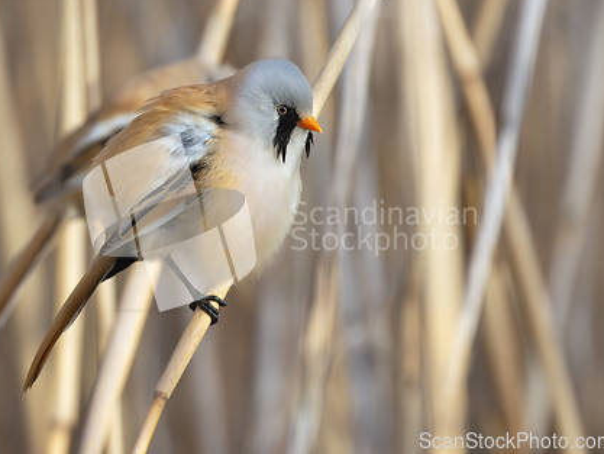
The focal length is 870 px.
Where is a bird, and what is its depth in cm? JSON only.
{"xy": [215, 157], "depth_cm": 25.8}
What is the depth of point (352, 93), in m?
0.327
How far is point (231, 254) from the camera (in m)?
0.261
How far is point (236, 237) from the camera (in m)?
0.258
